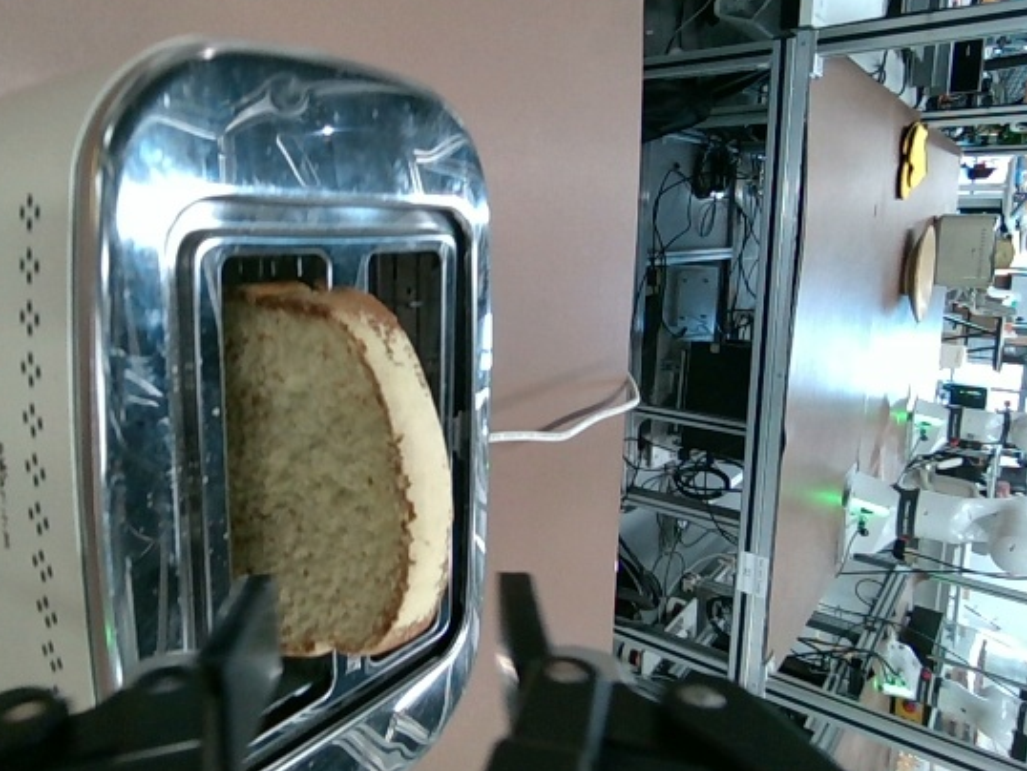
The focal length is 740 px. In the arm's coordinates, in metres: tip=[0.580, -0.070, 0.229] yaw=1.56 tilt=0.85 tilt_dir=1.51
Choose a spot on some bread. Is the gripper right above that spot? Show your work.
Bread: at (327, 472)
Spot straight below the gripper: (233, 538)
Error right in the image ≈ 0.013 m
Error up in the image ≈ 0.021 m
Image right, in the arm's axes = (cos(yaw), sin(yaw)) = (cos(1.56), sin(1.56)) = (0.011, 1.000)
Image up, in the arm's axes = (-sin(yaw), cos(yaw)) = (-1.000, 0.011)
Move = error right × image right + error up × image up = 0.013 × (0.011, 1.000) + 0.021 × (-1.000, 0.011) = (-0.021, 0.013) m
Target = tip + move = (0.580, -0.070) + (-0.021, 0.013) = (0.559, -0.057) m
Distance to move = √((-0.021)² + 0.013²) = 0.025 m
Lined up (within 0.02 m)? 0.025 ≥ 0.02, so no
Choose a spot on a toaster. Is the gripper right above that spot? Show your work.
Toaster: at (2, 395)
Spot straight below the gripper: (233, 538)
Error right in the image ≈ -0.037 m
Error up in the image ≈ 0.040 m
Image right, in the arm's axes = (cos(yaw), sin(yaw)) = (cos(1.56), sin(1.56)) = (0.011, 1.000)
Image up, in the arm's axes = (-sin(yaw), cos(yaw)) = (-1.000, 0.011)
Move = error right × image right + error up × image up = -0.037 × (0.011, 1.000) + 0.040 × (-1.000, 0.011) = (-0.040, -0.037) m
Target = tip + move = (0.580, -0.070) + (-0.040, -0.037) = (0.540, -0.107) m
Distance to move = √((-0.040)² + (-0.037)²) = 0.054 m
Lined up (within 0.02 m)? 0.054 ≥ 0.02, so no
